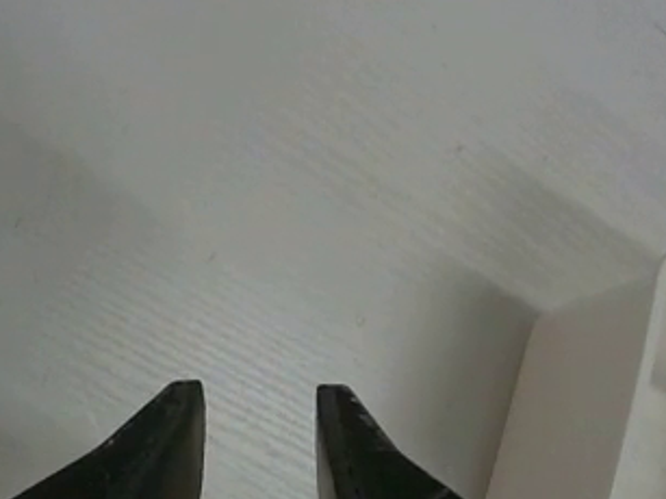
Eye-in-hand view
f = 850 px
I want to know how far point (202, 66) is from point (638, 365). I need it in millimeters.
about 140 millimeters
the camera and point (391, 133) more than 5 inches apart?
yes
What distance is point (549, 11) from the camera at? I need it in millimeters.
about 307 millimeters
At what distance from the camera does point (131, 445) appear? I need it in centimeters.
about 10.9 centimeters
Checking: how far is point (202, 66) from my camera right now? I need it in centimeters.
about 23.9 centimeters
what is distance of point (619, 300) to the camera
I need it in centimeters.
about 22.9 centimeters
